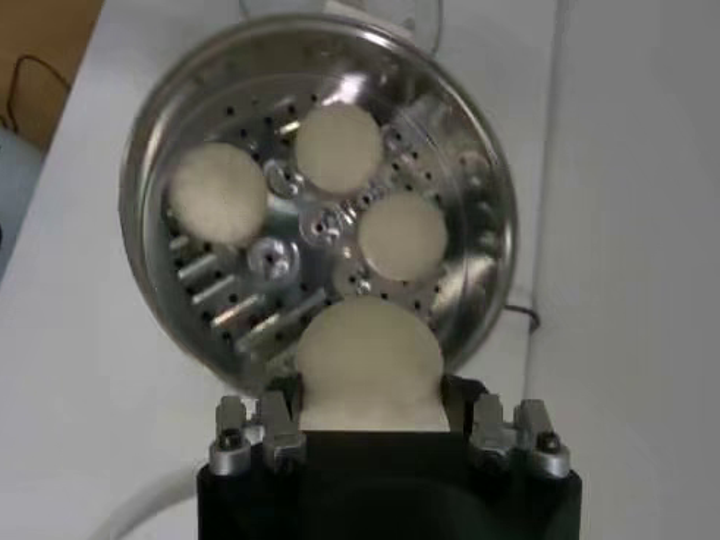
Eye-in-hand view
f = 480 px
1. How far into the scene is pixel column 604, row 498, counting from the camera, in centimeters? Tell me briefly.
Estimated at 47.2 cm.
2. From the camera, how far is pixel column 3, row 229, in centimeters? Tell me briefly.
Maybe 90.4 cm.
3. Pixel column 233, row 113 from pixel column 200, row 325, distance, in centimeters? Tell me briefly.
My estimate is 18.2 cm.
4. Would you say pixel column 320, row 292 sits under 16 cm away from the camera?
No.
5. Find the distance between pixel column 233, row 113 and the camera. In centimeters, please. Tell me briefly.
The camera is 40.9 cm from pixel column 233, row 113.
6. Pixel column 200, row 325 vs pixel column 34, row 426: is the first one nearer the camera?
Yes.
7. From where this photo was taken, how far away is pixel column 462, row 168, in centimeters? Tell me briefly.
I'd estimate 41.7 cm.
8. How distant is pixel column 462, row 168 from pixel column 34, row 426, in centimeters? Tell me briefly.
That's roughly 46.1 cm.
